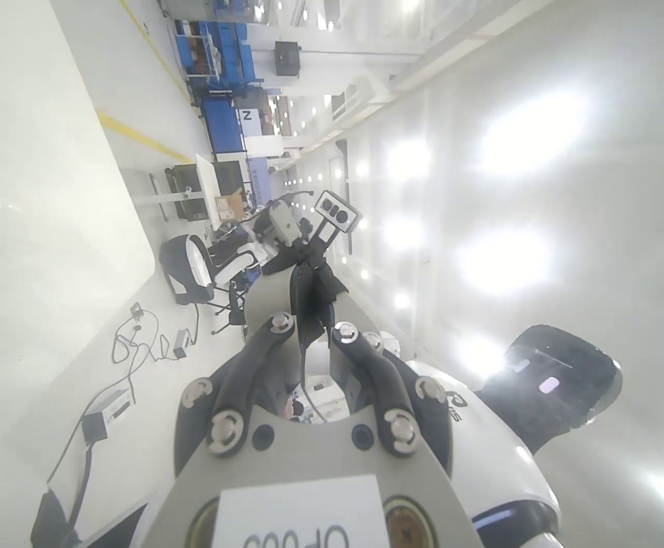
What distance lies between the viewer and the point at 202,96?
16.973 ft

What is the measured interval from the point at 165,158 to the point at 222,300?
199.9 centimetres

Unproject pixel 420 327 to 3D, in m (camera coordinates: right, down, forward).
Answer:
(2.199, 1.208, 5.030)

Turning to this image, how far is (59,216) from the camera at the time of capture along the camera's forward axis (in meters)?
0.352

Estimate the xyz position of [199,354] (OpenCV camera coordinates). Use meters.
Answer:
(-1.357, 0.928, 2.620)

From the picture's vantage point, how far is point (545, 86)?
110.12 inches

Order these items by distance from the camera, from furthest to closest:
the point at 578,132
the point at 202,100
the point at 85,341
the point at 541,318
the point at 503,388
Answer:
1. the point at 202,100
2. the point at 541,318
3. the point at 578,132
4. the point at 503,388
5. the point at 85,341

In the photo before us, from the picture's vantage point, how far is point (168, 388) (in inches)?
72.40

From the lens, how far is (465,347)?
412.7 centimetres

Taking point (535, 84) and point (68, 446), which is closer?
point (68, 446)

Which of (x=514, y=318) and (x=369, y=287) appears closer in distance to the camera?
(x=514, y=318)

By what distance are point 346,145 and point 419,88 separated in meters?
2.513

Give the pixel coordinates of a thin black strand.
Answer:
(302, 373)

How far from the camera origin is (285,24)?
4.824 metres

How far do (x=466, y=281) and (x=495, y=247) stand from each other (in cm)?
71.8

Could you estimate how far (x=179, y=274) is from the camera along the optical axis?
7.279 feet

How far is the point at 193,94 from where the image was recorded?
198.89 inches

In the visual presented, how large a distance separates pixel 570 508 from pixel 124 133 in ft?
21.676
